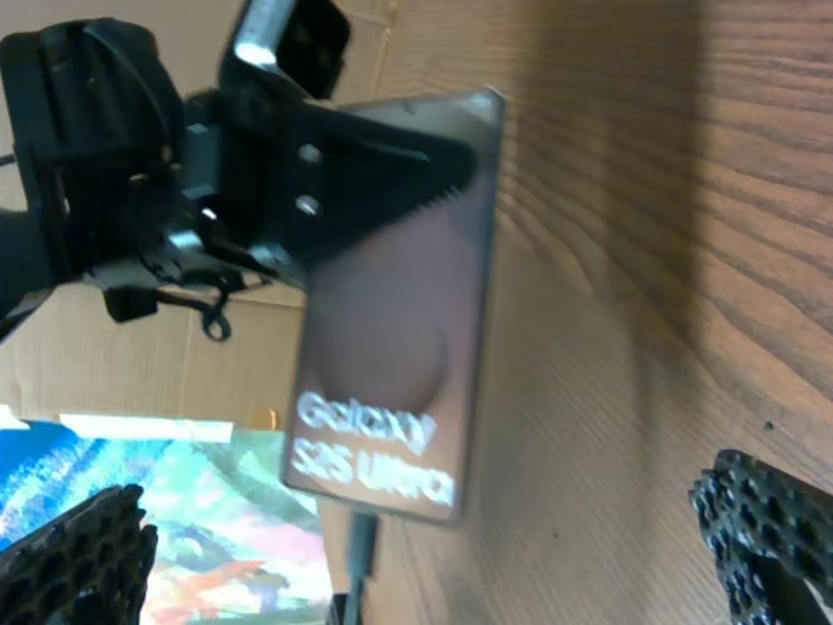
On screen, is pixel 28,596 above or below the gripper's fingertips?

In the 2D image, pixel 28,596 is below the gripper's fingertips.

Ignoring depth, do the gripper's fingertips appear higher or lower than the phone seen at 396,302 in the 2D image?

The gripper's fingertips are lower in the 2D image.

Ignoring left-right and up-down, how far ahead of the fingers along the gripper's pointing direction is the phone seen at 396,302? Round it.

Around 0.12 meters to go.

